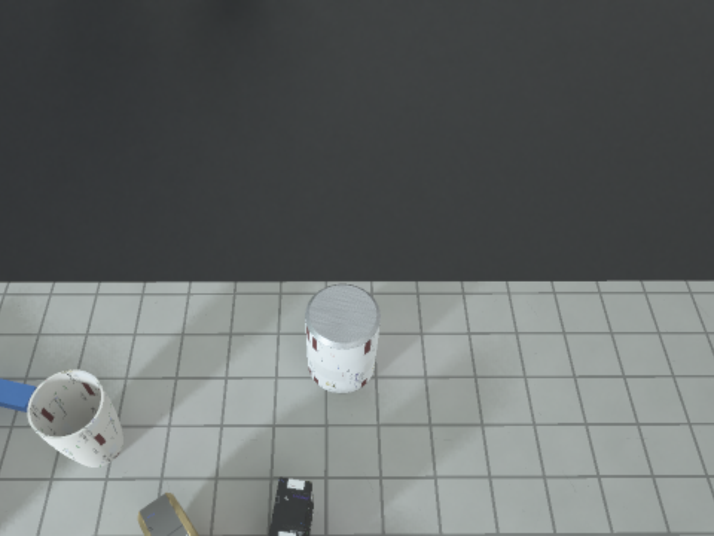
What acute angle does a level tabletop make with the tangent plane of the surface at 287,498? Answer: about 0°
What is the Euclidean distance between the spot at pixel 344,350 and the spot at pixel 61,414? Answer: about 0.29 metres
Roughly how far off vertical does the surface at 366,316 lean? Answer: about 90°
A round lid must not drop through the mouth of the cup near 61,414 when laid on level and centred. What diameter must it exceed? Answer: about 0.06 metres
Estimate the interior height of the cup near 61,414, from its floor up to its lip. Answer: about 0.10 metres
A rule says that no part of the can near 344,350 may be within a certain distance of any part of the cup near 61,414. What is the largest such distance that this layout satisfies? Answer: about 0.20 metres
